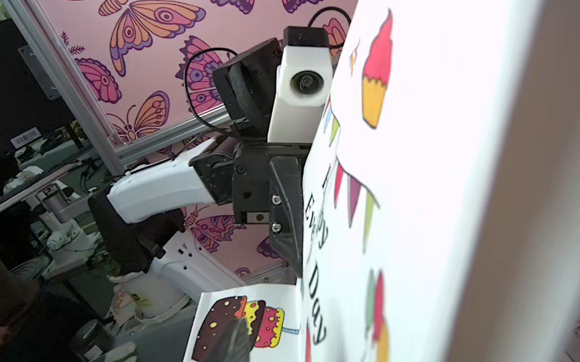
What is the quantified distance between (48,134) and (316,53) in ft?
2.73

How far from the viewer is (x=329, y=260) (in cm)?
13.6

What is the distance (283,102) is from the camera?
249 millimetres

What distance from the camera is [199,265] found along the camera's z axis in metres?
0.57

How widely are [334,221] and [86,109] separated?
0.75 meters

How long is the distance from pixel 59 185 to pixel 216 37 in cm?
51.4

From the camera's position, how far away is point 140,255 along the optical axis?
1.821 ft

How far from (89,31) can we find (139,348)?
2.107 ft

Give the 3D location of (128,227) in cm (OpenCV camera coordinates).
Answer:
(-21.5, 5.4, 54.1)

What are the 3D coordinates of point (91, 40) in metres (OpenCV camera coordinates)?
(-0.368, -0.249, 0.709)

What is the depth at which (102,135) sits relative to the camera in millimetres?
773

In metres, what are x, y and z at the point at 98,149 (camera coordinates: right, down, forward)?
(-0.375, -0.065, 0.778)

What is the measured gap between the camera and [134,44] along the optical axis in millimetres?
712

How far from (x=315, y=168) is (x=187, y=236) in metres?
0.42

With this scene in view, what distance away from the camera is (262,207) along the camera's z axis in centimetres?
28.8

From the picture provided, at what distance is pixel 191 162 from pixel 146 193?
0.314 feet

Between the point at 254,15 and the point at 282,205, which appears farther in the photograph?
the point at 254,15

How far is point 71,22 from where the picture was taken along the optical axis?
0.69 metres

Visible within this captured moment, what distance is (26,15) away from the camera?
67.3cm
